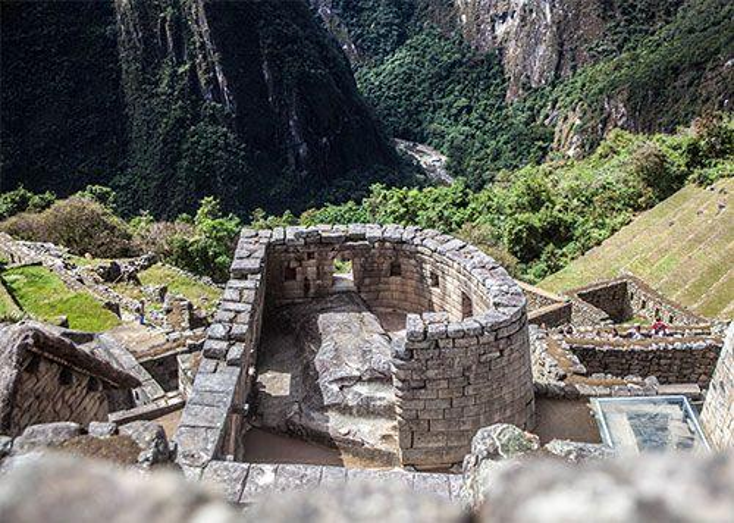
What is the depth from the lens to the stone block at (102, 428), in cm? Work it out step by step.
Edges: (87, 429), (117, 430)
Actual size across the view ≈ 23.1 cm
Size in pixels = √((117 - 87)² + (430 - 429)²) = 30 px
Focal length ≈ 760 px
Distance = focal length · actual size / size in pixels = 760 · 23.1 / 30 = 585.2 cm
